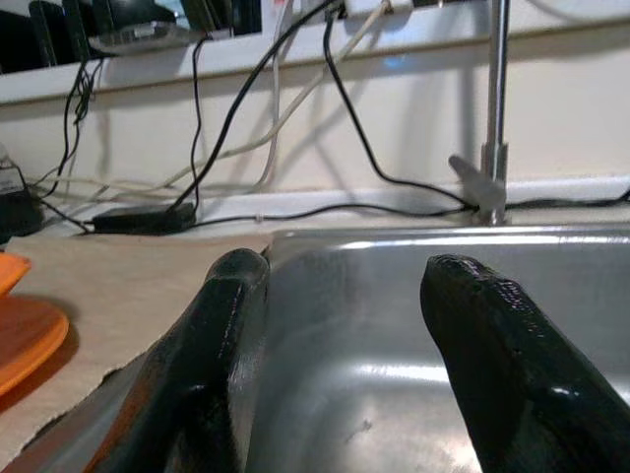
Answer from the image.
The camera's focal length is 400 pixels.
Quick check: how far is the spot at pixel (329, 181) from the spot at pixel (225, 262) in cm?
46.5

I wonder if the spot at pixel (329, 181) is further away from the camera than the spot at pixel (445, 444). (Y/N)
Y

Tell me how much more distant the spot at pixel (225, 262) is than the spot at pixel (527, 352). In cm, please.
2.9

